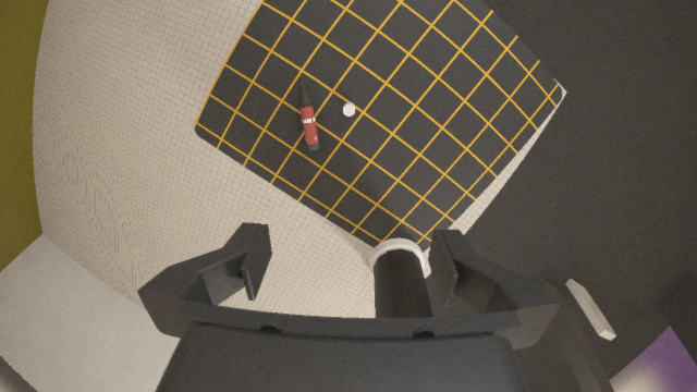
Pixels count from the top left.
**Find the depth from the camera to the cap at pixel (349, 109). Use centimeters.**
Around 35.5 centimeters.

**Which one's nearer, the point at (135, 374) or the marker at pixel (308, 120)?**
The marker at pixel (308, 120).

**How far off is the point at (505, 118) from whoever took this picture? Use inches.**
Around 14.4 inches.

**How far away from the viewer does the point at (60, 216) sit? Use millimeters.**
Around 488 millimeters.

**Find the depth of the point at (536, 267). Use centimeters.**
Around 132.0 centimeters.

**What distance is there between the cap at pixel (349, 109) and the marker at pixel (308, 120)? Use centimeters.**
Around 5.3 centimeters.

